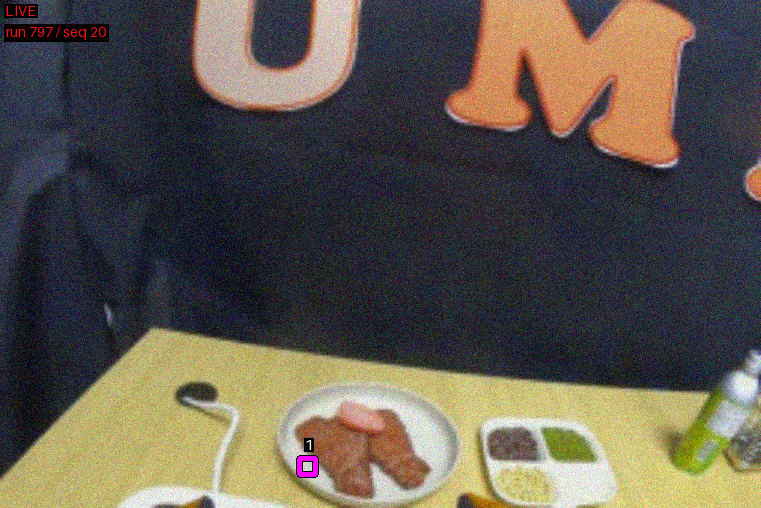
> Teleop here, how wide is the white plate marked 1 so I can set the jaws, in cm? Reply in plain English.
The real width of the white plate marked 1 is roughly 19.5cm.
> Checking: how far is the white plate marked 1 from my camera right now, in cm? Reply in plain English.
Along the camera's viewing axis, the white plate marked 1 is 44.6cm out.
